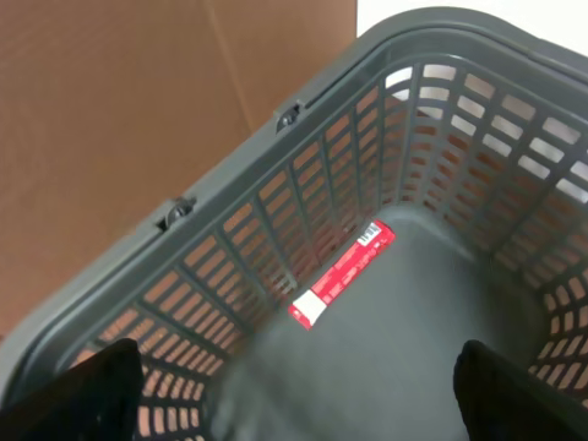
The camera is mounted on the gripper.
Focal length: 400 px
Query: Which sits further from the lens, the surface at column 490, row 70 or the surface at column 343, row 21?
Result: The surface at column 343, row 21.
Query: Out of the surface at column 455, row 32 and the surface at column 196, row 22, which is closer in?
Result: The surface at column 455, row 32.
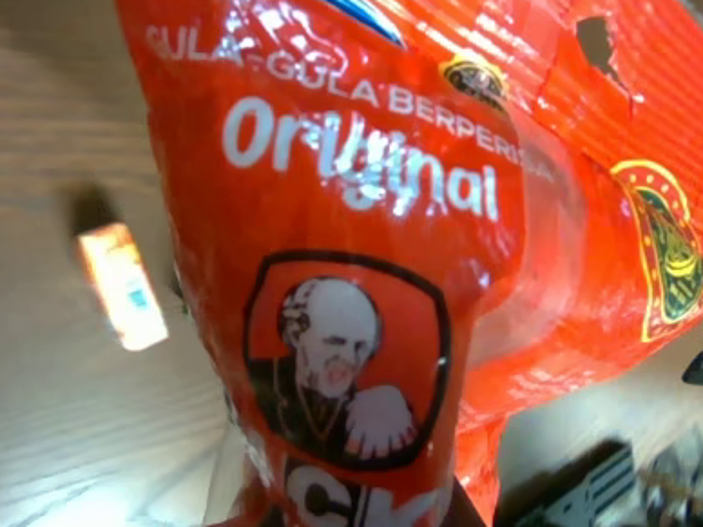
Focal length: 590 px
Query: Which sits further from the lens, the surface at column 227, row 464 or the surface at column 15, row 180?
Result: The surface at column 227, row 464.
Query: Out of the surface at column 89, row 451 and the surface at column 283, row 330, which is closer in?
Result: The surface at column 283, row 330.
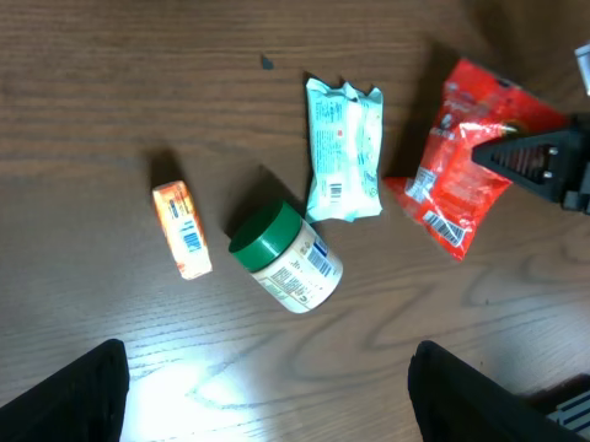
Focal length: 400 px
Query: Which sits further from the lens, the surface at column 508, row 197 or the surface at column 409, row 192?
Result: The surface at column 508, row 197.
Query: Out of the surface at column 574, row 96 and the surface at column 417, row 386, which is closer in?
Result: The surface at column 417, row 386.
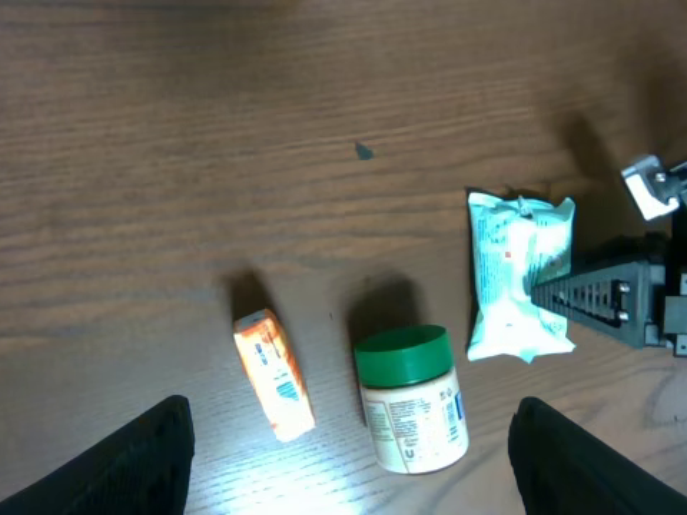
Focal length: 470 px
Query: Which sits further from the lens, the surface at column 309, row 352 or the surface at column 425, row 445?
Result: The surface at column 309, row 352.
